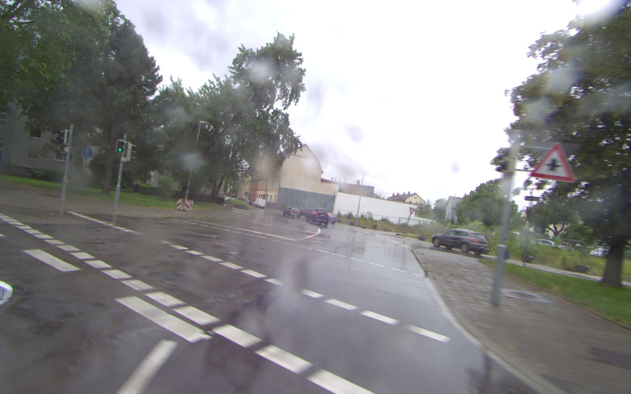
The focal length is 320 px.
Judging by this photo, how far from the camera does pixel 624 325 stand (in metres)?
6.01

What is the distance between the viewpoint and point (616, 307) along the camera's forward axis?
7103 millimetres

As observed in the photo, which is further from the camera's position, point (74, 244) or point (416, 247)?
point (416, 247)

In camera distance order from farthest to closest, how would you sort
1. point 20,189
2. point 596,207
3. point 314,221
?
1. point 314,221
2. point 20,189
3. point 596,207

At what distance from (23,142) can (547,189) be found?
2245 inches

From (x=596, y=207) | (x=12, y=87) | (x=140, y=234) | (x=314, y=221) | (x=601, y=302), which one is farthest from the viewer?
(x=314, y=221)

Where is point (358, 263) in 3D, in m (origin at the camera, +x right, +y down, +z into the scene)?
(1.27, 1.67, 9.82)

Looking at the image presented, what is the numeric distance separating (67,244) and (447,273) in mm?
9888

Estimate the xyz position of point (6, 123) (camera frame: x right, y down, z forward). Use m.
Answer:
(-39.61, -10.09, 41.32)

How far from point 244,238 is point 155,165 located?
14.8m

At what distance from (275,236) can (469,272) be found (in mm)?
7655

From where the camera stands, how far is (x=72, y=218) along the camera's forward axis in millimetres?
10963

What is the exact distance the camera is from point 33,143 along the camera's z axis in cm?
4336

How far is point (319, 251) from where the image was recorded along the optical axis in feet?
35.7

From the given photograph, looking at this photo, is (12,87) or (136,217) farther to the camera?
(12,87)

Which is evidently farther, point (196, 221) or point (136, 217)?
point (196, 221)

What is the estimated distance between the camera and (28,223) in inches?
346

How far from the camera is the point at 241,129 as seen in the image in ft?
121

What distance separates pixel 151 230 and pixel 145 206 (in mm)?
10095

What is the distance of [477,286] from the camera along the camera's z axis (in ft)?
27.8

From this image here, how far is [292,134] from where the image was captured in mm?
38589

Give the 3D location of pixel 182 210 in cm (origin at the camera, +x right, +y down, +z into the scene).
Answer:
(-913, 30, 2196)

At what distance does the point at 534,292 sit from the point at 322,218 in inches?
989
